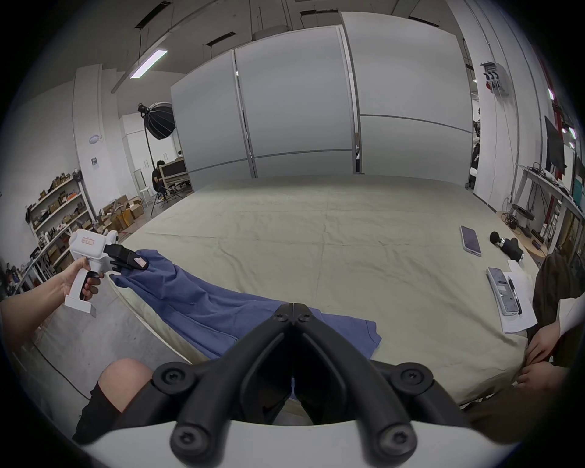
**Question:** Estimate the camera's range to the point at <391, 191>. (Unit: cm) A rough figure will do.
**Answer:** Approximately 75 centimeters

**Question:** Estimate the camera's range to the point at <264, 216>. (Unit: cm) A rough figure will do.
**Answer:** Approximately 68 centimeters

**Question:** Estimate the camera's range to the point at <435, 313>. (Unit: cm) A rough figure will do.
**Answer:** Approximately 25 centimeters

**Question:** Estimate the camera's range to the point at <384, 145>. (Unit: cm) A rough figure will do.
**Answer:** Approximately 121 centimeters

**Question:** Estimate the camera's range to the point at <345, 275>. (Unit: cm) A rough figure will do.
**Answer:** Approximately 38 centimeters

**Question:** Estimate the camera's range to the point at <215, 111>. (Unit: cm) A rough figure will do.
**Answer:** Approximately 138 centimeters

